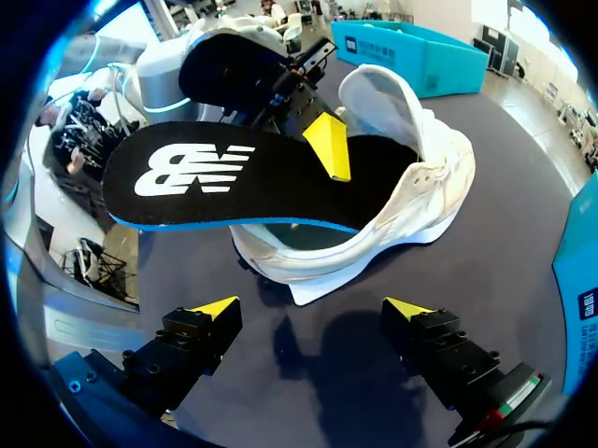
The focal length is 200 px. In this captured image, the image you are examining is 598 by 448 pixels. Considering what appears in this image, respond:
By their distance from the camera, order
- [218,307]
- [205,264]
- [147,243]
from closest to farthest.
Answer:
1. [218,307]
2. [205,264]
3. [147,243]

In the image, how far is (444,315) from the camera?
0.222 feet

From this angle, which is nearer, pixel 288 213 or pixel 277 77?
pixel 288 213

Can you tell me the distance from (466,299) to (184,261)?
362mm

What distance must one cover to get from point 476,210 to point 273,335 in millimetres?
290

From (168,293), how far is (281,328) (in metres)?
0.184

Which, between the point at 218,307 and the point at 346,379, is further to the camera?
the point at 346,379

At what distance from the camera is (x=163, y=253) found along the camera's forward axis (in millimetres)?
253

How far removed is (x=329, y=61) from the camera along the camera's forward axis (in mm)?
451

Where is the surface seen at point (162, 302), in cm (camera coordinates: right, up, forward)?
(-22.6, -11.1, 21.7)

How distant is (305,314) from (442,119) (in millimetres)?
393

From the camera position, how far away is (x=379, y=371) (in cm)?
14.6

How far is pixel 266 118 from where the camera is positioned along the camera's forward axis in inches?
5.48

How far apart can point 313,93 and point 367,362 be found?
230 mm

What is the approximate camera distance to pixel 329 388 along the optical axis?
0.147 m

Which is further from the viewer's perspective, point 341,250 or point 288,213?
point 341,250

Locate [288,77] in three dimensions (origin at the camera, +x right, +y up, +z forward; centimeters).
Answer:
(-1.7, 11.0, 11.1)

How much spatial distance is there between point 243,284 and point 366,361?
15.7cm

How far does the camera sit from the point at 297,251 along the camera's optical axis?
0.118m

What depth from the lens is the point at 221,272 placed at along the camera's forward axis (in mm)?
220

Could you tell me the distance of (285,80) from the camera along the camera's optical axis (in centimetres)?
11.2

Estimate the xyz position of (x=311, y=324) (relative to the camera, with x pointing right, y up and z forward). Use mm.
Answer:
(-1, -95, 180)

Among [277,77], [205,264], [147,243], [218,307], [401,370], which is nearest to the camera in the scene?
[218,307]
